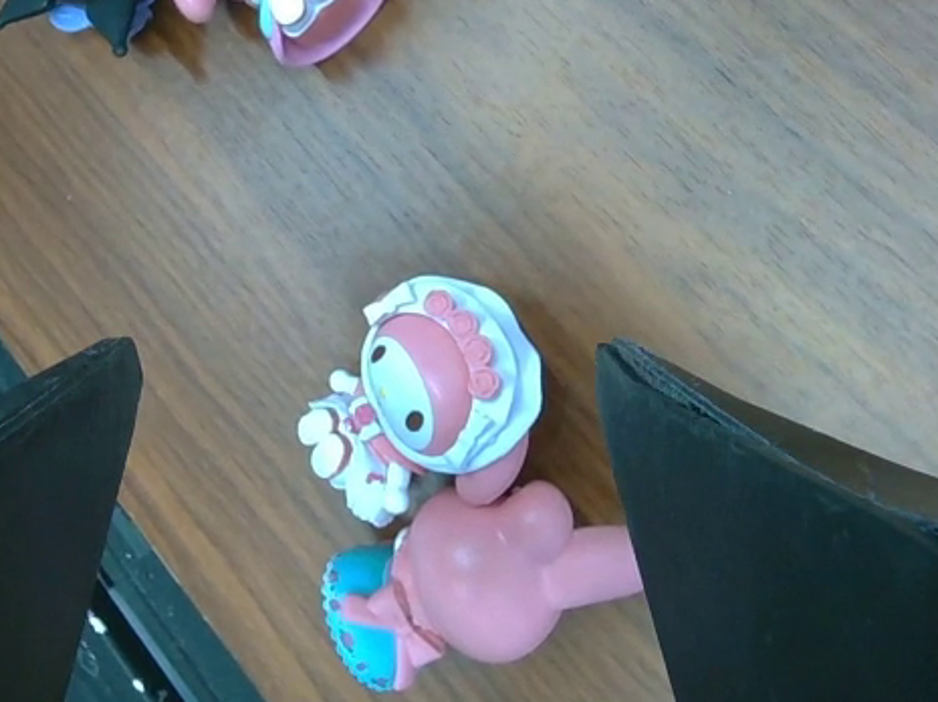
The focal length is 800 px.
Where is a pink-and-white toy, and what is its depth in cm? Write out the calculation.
Pixel: (444, 398)
Edge pixels: (367, 519), (497, 296)
Apparent size = √((497 - 367)² + (519 - 296)²) = 258 px
True size ≈ 6.4 cm
Distance = focal length × true size / apparent size = 800 × 6.4 / 258 = 19.8 cm
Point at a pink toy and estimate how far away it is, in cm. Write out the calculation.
Pixel: (471, 579)
Edge pixels: (339, 655), (573, 523)
Apparent size = √((573 - 339)² + (655 - 523)²) = 269 px
True size ≈ 6.7 cm
Distance = focal length × true size / apparent size = 800 × 6.7 / 269 = 19.9 cm
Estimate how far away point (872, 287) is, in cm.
19.2
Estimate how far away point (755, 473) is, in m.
0.087
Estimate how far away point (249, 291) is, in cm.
24.1
